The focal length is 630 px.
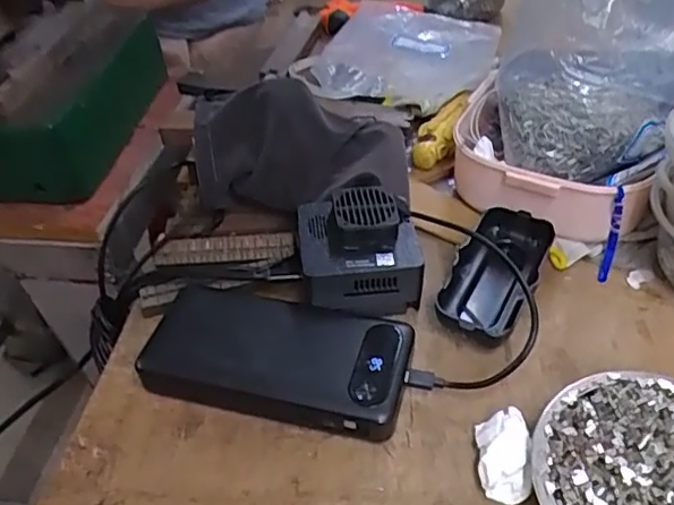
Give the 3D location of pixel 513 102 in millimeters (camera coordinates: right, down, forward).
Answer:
(126, -107, 449)

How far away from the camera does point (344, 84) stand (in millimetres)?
577

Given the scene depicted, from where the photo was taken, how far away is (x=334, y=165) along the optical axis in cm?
45.7

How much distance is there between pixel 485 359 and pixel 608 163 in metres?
0.17

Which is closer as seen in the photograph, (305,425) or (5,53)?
(305,425)

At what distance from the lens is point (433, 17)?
708 millimetres

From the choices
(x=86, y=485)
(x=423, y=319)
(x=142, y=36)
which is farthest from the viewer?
(x=142, y=36)

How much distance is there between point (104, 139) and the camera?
607 millimetres

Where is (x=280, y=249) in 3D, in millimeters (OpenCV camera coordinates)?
(-41, -2, 460)

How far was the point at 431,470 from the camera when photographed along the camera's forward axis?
1.104ft

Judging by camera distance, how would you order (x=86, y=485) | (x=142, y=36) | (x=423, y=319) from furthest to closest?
(x=142, y=36) → (x=423, y=319) → (x=86, y=485)

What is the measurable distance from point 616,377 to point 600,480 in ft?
0.21

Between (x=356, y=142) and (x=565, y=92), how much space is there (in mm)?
152

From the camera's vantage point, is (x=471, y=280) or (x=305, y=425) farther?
(x=471, y=280)

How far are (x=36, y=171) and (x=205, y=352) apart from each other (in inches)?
12.51

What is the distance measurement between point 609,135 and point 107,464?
378 mm

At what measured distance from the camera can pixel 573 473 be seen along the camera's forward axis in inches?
11.97

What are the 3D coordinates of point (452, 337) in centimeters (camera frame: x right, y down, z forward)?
(7.3, 5.4, 39.7)

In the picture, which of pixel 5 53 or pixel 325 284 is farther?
pixel 5 53

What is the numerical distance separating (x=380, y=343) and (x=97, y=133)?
0.38 metres

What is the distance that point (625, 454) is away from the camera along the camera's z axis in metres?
0.31

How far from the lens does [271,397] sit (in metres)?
0.36

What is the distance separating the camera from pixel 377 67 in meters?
0.59
